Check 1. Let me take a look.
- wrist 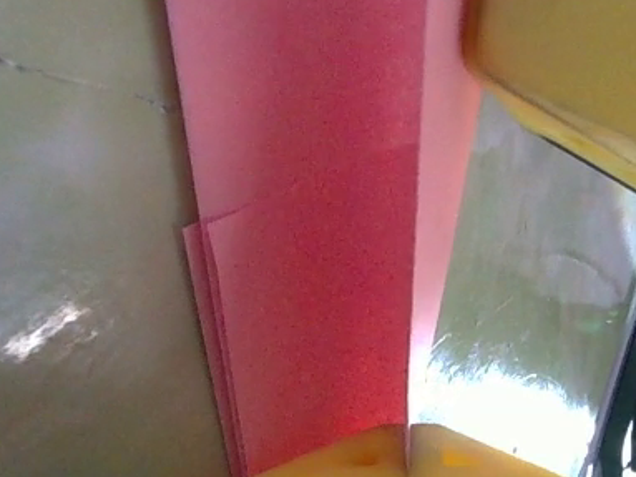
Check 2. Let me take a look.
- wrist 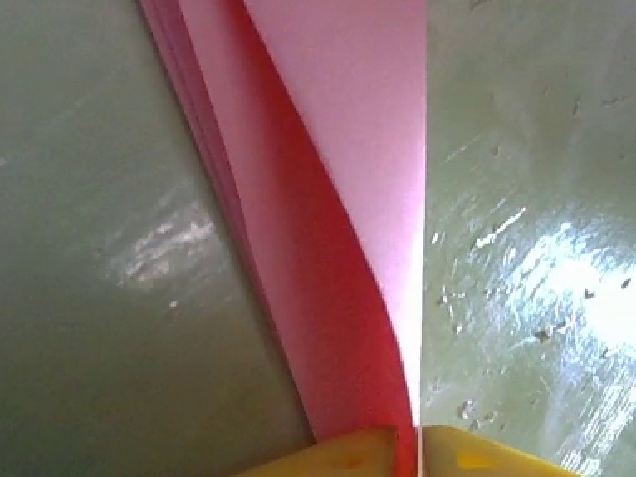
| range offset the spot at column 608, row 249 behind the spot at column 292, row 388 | 57 millimeters |
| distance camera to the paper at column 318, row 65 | 75 millimeters |
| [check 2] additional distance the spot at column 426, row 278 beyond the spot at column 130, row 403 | 29 millimeters |
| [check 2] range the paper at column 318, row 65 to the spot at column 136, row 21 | 21 millimeters |
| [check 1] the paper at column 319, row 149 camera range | 77 millimeters |
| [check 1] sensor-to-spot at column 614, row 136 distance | 63 millimeters |
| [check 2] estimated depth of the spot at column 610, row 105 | 129 millimeters |
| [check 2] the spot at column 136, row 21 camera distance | 62 millimeters |
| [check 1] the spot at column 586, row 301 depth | 242 millimeters |
